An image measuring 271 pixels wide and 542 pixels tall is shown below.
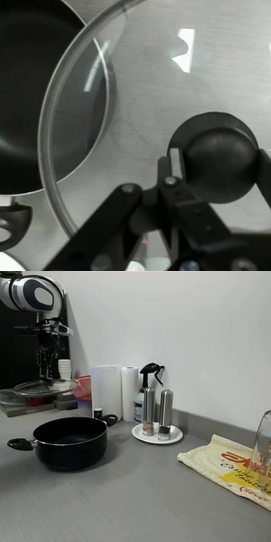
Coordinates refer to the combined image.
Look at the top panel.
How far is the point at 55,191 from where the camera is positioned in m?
0.225

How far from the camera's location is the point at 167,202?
0.363ft

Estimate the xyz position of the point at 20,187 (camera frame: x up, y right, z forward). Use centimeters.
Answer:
(-6.8, -14.6, 37.6)

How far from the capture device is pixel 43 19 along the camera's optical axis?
404 mm

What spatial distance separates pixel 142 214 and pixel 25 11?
1.264 feet

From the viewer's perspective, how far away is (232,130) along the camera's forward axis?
15.3cm

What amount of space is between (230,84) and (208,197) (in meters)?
0.275

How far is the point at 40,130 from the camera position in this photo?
215mm

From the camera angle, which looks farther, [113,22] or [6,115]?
[6,115]

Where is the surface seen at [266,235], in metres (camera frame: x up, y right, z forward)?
(-0.035, 0.045, 0.091)

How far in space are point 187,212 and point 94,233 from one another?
3.3 centimetres

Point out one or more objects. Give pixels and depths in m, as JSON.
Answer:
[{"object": "pot", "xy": [17, 94], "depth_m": 0.431}]

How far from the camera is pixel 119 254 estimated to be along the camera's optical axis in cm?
10.0

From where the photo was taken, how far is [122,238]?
10.1cm

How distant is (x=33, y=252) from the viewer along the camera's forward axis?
486 mm

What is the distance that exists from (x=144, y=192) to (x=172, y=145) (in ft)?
0.177

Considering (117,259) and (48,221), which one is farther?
(48,221)

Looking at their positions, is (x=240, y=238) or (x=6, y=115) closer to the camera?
(x=240, y=238)
